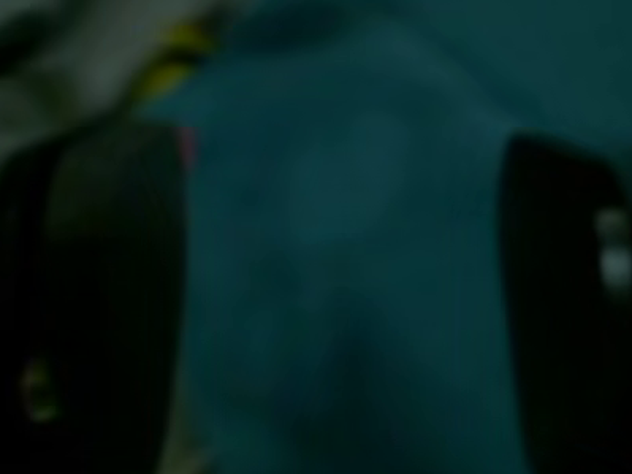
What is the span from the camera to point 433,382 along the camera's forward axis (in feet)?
0.842

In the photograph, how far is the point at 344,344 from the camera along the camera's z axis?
11.25 inches

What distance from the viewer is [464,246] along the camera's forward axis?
0.885 ft

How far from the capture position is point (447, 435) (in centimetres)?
24.6

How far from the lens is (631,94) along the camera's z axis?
0.843 feet

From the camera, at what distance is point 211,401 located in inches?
12.68
